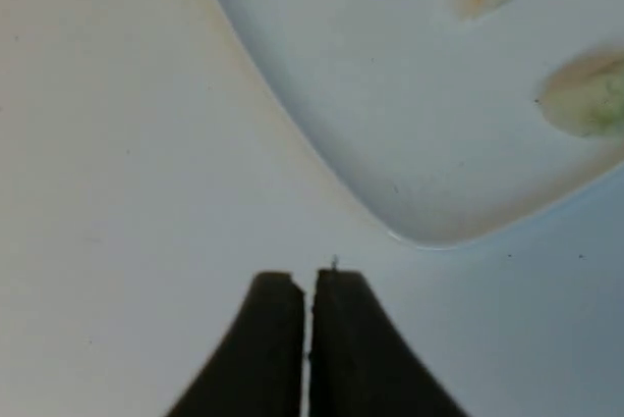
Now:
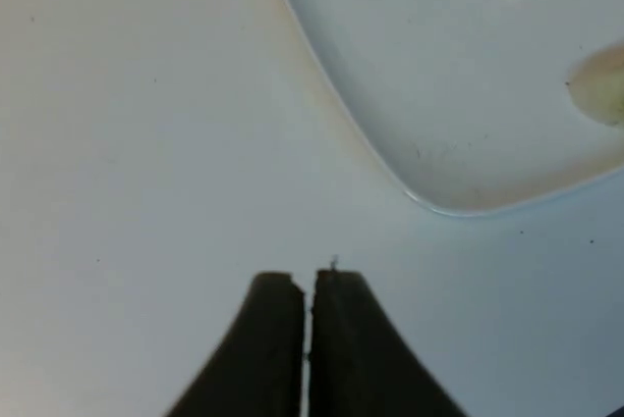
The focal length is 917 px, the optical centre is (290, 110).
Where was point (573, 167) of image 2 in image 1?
[552, 184]
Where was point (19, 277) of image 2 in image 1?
[14, 368]
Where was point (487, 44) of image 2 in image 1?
[451, 72]
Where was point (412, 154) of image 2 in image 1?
[391, 192]
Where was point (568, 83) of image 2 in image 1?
[537, 100]
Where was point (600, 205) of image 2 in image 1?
[584, 218]
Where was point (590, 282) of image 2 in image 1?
[585, 297]
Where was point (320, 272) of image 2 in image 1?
on the gripper
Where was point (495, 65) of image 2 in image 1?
[462, 93]
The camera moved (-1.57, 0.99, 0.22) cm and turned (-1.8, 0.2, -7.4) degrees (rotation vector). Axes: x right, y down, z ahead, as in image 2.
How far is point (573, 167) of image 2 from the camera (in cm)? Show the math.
Match in image 1: (552, 184)
Lens distortion: small
Corrected for the turn = (552, 184) rotated by (1.8, -0.2, 7.4) degrees = (538, 188)
Parallax in x = 538 − 573 = -35 px
Pixels from centre = 538 − 290 = 248 px
Depth = (focal length × move right − pixels from centre × move ahead) / parallax = (917 × (-1.57) − 248 × 0.22) / (-35) = (-1439.69 − 54.56) / (-35) = -1494.25 / (-35) = 42.7 cm
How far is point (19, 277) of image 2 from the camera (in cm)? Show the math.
Match in image 1: (14, 368)
Lens distortion: small
Corrected for the turn = (14, 368) rotated by (1.8, -0.2, 7.4) degrees = (-16, 300)
Parallax in x = -16 − 19 = -35 px
Pixels from centre = -16 − 290 = -306 px
Depth = (focal length × move right − pixels from centre × move ahead) / parallax = (917 × (-1.57) − (-306) × 0.22) / (-35) = (-1439.69 − (-67.32)) / (-35) = -1372.37 / (-35) = 39.2 cm
